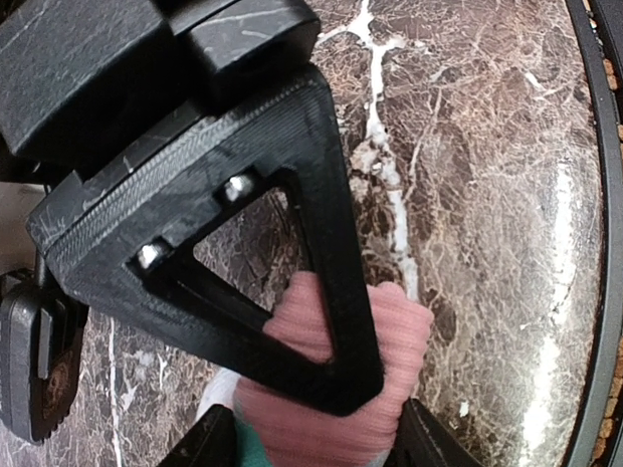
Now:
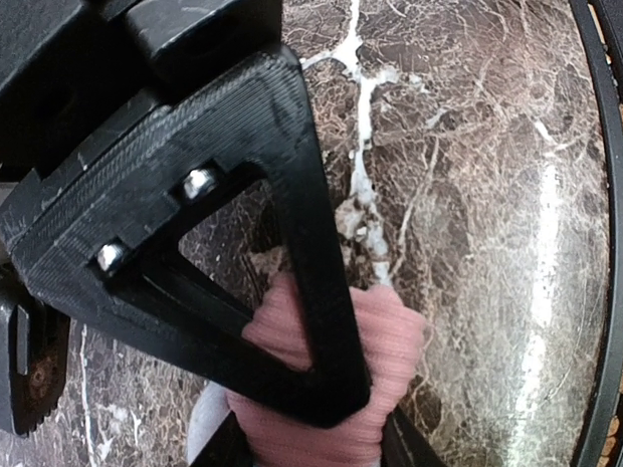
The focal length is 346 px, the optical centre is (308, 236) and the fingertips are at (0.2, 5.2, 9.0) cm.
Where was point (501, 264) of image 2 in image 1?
[502, 188]
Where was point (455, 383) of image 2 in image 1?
[467, 295]
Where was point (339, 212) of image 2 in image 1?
[356, 152]
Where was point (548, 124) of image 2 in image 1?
[537, 74]
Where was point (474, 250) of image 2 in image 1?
[477, 177]
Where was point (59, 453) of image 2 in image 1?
[81, 411]
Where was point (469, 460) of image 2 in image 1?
[486, 373]
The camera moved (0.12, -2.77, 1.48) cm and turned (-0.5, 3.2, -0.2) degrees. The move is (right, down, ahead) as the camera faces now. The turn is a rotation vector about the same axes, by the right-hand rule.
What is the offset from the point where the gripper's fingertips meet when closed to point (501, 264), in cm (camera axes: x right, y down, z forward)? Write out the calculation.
In image 1: (502, 188)
Lens distortion: too large to triangulate
Depth ≈ 10.1 cm
Right of the camera ≈ 6.3 cm
Down from the camera ≈ 0.9 cm
Offset = (right, down, depth) − fingertips = (6.3, 0.9, 10.1) − (0.2, 5.2, 9.0) = (6.1, -4.3, 1.1) cm
Would the fingertips close on that exact spot? no
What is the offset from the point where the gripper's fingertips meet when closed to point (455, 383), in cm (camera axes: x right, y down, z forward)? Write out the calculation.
In image 1: (467, 295)
Lens distortion: too large to triangulate
Depth ≈ 9.7 cm
Right of the camera ≈ 4.7 cm
Down from the camera ≈ 4.7 cm
Offset = (right, down, depth) − fingertips = (4.7, 4.7, 9.7) − (0.2, 5.2, 9.0) = (4.5, -0.5, 0.7) cm
Would the fingertips close on that exact spot? maybe
